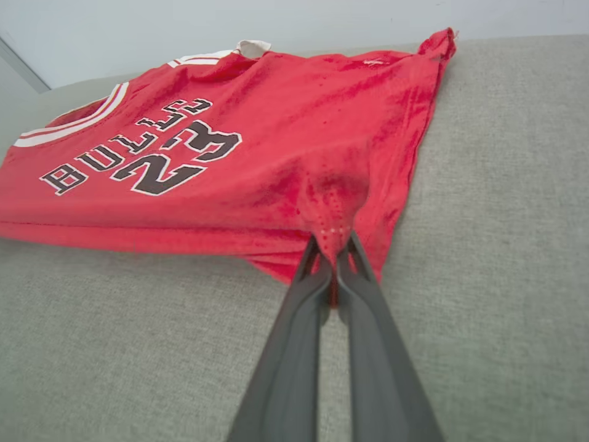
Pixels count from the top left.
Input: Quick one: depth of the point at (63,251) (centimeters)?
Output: Around 23.9 cm.
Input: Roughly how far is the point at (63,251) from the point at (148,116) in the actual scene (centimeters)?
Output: It comes to 16.2 cm.
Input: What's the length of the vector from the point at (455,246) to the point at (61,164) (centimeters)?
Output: Straight line: 33.5 cm.
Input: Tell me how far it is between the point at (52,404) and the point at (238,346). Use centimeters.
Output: My estimate is 11.6 cm.
